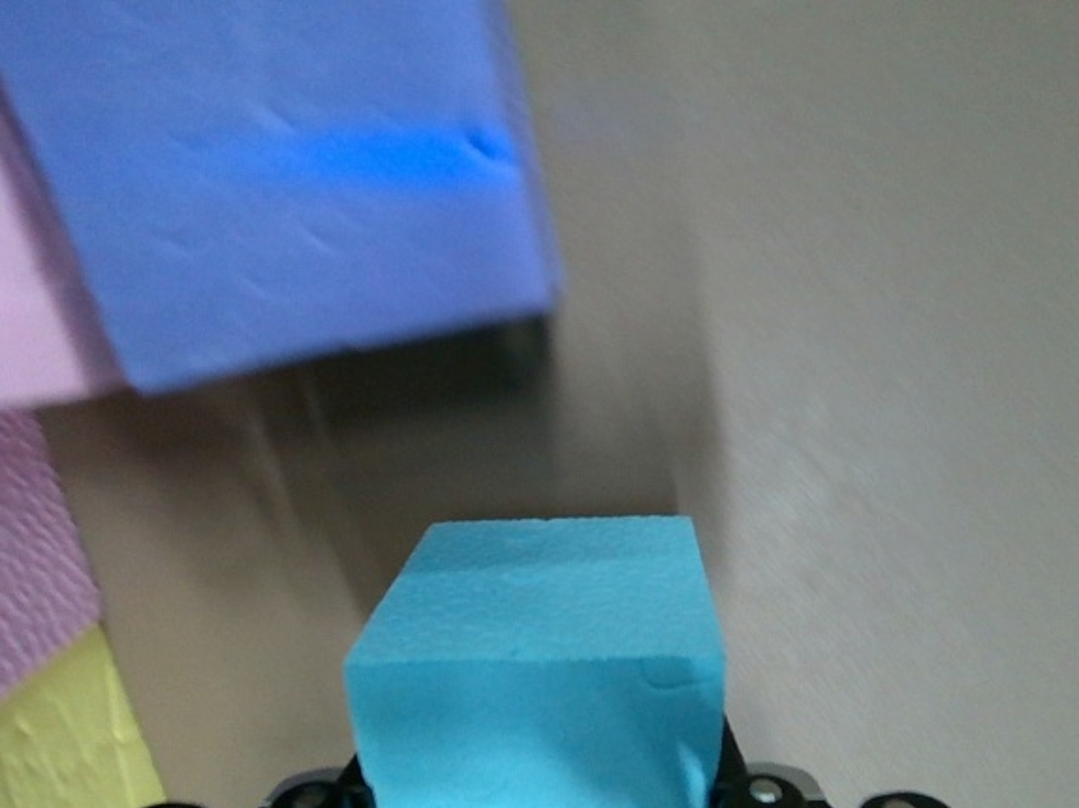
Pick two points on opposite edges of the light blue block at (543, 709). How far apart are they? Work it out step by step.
Physical size ~ 5.7 cm
Endpoints: (350, 709), (722, 709)
Size in the image = 722 - 350 = 372 px
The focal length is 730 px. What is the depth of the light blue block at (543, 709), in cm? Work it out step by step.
Distance = focal length * physical size / size in the image = 730 * 5.7 / 372 = 11.2 cm
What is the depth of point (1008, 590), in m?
0.180
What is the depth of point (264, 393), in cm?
16.2
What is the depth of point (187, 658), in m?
0.182
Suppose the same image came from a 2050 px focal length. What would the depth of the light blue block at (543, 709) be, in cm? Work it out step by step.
Distance = focal length * physical size / size in the image = 2050 * 5.7 / 372 = 31.4 cm
